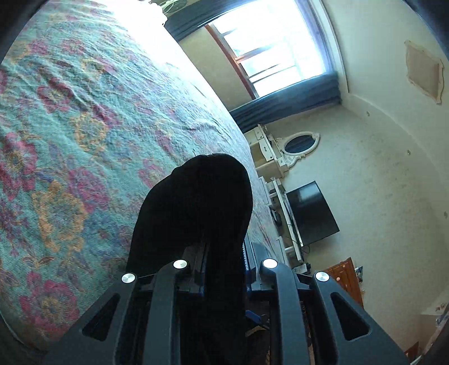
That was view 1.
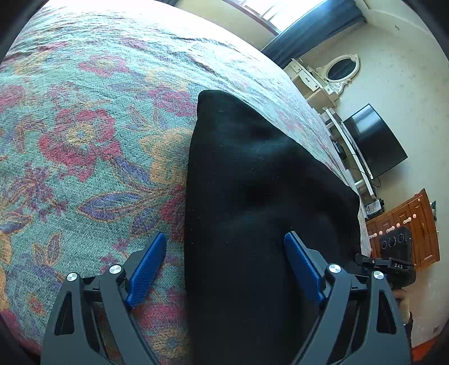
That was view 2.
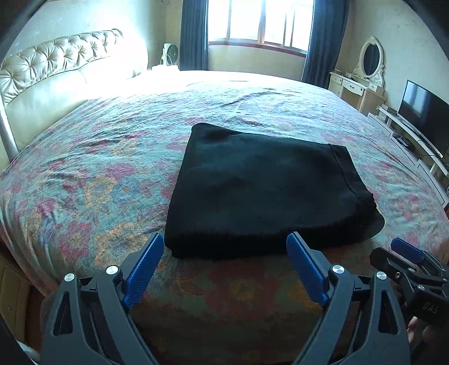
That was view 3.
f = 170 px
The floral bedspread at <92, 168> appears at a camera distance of 0.3 meters.
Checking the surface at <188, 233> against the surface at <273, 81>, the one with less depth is the surface at <188, 233>.
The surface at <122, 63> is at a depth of 1.0 meters.
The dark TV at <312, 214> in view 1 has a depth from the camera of 2.0 meters.
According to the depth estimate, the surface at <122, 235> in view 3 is 0.2 meters from the camera.
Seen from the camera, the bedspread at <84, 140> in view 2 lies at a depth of 0.1 meters.
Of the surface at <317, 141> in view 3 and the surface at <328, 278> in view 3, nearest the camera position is the surface at <328, 278> in view 3.
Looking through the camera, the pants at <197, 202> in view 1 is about 0.1 meters away.
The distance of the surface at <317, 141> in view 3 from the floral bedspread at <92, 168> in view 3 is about 0.5 meters.
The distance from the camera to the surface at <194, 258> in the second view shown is 0.1 meters.
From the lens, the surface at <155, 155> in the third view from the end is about 0.3 meters away.
